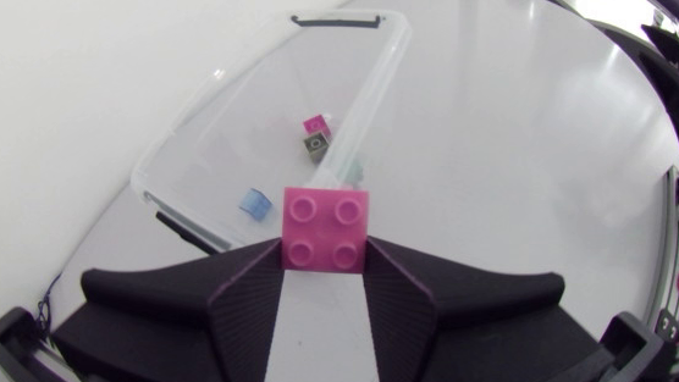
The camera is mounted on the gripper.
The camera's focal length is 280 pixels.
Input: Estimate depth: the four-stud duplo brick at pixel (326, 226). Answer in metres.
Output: The four-stud duplo brick at pixel (326, 226) sits 0.10 m from the camera.
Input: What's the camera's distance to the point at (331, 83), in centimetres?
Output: Seen from the camera, the point at (331, 83) lies at a depth of 47 cm.
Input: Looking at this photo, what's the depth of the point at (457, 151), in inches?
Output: Looking through the camera, the point at (457, 151) is about 14 in away.
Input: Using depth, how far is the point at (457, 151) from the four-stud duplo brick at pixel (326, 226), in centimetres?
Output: Between the point at (457, 151) and the four-stud duplo brick at pixel (326, 226), the distance is 31 cm.
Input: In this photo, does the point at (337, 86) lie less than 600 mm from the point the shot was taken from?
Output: Yes.
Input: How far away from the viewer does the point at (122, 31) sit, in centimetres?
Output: The point at (122, 31) is at a depth of 30 cm.
